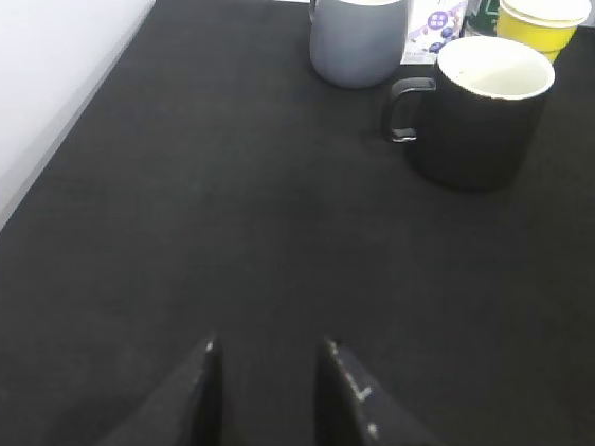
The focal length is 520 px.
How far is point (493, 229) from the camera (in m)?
0.378
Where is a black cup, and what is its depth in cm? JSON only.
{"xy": [481, 108], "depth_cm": 36.1}
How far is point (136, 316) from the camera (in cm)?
33.0
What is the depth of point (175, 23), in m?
0.584
